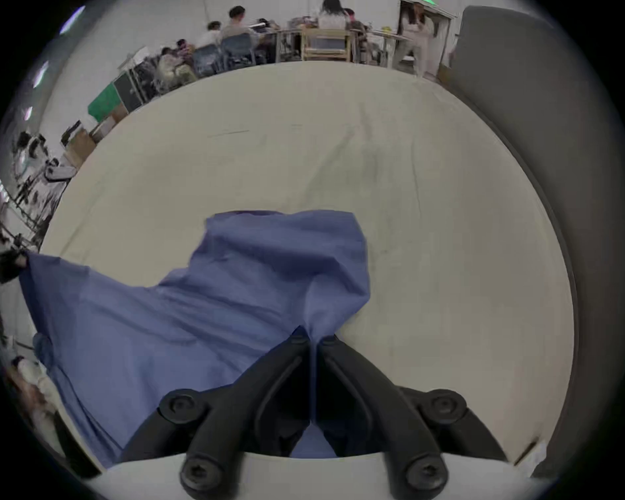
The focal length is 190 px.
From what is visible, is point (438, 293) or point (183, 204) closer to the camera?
point (438, 293)

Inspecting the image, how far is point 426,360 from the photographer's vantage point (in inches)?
4.57

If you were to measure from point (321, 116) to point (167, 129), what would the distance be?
389 millimetres

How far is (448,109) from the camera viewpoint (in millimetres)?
328

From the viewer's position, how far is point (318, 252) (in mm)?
184

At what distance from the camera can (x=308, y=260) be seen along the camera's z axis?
0.610 feet

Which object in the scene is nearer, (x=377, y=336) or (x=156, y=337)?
(x=377, y=336)

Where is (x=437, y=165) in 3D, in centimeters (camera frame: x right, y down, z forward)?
(17.5, -11.8, 20.9)

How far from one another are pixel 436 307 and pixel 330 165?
0.184 metres

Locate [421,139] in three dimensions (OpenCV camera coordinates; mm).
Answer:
(175, -179, 237)

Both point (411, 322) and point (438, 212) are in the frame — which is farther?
point (438, 212)

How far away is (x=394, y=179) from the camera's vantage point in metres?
0.194

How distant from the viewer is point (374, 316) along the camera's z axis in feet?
0.450

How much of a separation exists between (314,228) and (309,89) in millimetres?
380

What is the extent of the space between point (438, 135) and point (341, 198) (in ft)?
0.852

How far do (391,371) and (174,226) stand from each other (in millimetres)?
256

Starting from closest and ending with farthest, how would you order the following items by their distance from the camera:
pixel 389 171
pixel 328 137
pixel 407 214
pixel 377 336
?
pixel 377 336 → pixel 407 214 → pixel 389 171 → pixel 328 137

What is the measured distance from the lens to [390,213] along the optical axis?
0.570 feet

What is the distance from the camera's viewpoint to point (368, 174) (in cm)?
19.7

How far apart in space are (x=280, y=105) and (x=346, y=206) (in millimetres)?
284

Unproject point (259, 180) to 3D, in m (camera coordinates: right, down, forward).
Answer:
(-0.060, -0.078, 0.198)

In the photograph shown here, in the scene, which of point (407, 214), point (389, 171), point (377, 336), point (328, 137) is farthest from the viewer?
point (328, 137)

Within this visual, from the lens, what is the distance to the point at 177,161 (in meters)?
0.232
